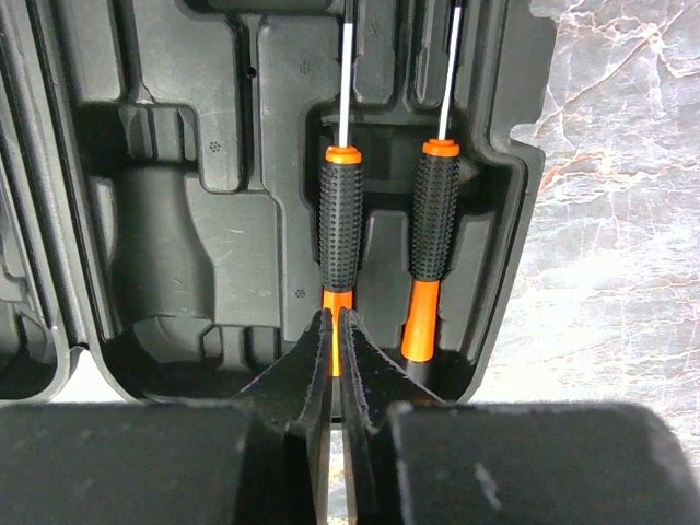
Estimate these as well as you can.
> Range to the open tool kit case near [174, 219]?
6.6 inches
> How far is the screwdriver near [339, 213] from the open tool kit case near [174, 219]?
2.5 inches
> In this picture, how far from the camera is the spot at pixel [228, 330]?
7.4 inches
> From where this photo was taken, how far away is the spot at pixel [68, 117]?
5.4 inches
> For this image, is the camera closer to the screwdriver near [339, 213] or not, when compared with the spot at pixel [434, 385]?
yep
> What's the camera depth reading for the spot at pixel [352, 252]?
5.9 inches
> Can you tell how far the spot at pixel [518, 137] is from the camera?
6.5 inches
